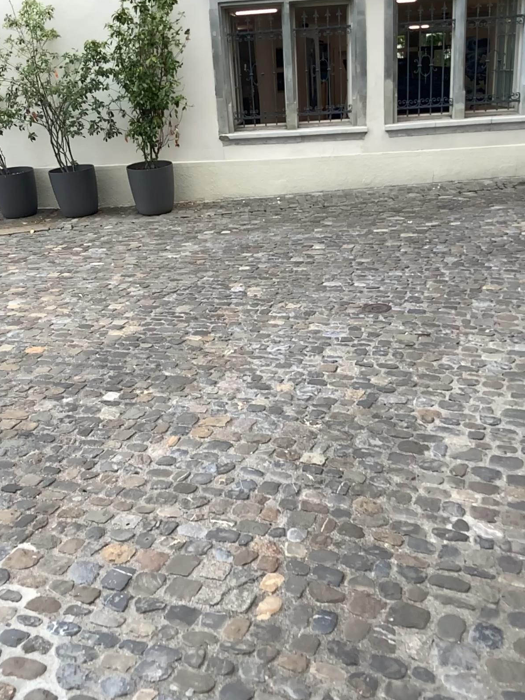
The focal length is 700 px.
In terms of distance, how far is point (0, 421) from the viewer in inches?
136

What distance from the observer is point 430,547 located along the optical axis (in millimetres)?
2352

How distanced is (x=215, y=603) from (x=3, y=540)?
89 centimetres

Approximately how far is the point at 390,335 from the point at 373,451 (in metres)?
1.24

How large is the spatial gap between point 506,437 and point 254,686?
1.59 meters

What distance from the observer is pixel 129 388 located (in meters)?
3.68

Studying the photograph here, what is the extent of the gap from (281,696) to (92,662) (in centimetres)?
54

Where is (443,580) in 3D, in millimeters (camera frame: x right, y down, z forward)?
(568, 722, 2206)

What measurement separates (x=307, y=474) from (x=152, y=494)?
62 centimetres

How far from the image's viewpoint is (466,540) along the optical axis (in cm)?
238

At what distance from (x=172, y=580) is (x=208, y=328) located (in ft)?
7.49

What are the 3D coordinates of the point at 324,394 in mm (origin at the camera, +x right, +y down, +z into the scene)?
(301, 218, 3403)

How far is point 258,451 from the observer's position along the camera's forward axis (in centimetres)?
298

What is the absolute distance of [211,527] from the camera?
99.4 inches

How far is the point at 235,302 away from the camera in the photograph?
481 centimetres

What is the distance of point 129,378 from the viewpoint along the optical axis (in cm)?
380

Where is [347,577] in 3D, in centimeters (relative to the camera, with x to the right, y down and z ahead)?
(27, 72, 224)

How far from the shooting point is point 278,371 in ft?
12.1
